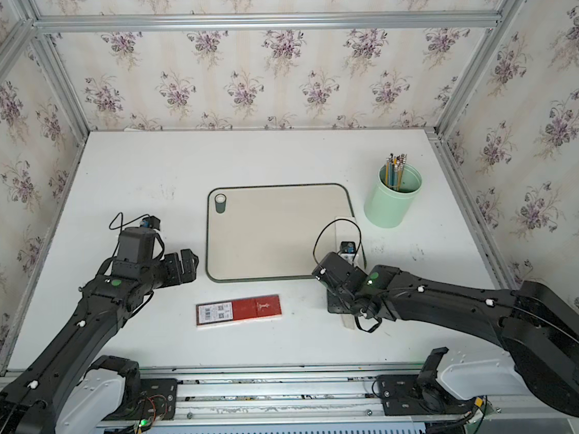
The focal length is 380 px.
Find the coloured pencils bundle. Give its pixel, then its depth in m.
(395, 164), 0.907 m
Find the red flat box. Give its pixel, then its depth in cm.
(248, 310), 84.8 cm
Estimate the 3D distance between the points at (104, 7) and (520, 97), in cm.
107.9
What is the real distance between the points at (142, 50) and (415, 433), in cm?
109.7
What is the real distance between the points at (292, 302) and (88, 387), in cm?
45.6
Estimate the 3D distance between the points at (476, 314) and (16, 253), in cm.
97.6
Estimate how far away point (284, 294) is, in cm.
88.8
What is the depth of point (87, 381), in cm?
60.3
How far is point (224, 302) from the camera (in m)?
0.863
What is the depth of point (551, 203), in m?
0.865
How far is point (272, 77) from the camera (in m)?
1.137
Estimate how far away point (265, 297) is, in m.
0.866
